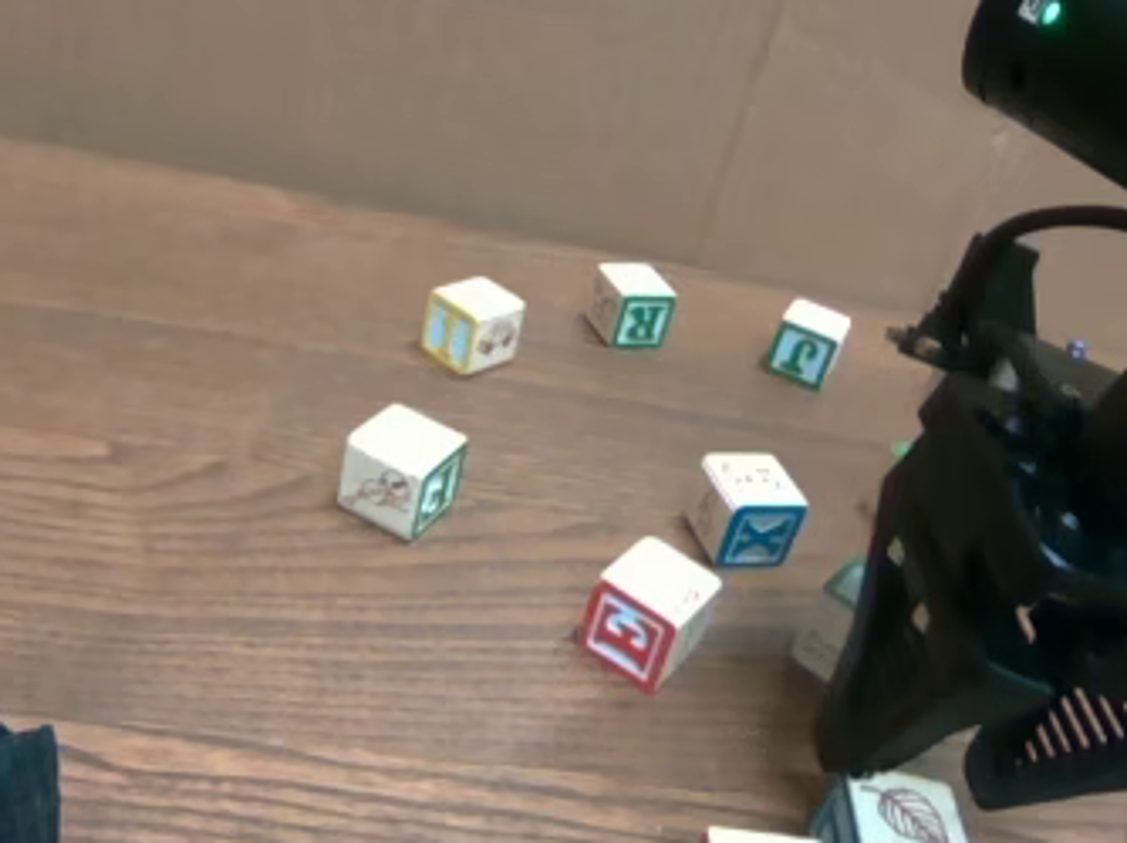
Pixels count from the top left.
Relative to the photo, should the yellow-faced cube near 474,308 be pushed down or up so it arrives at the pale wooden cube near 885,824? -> down
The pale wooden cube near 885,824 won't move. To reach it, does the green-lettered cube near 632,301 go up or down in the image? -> down
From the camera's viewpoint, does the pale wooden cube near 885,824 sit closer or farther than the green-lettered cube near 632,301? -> closer
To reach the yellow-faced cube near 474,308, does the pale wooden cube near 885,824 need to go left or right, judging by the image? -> left
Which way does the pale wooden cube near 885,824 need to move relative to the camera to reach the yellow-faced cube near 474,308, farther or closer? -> farther
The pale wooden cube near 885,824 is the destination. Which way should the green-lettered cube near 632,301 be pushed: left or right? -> right
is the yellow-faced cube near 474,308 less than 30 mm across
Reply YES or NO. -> NO.
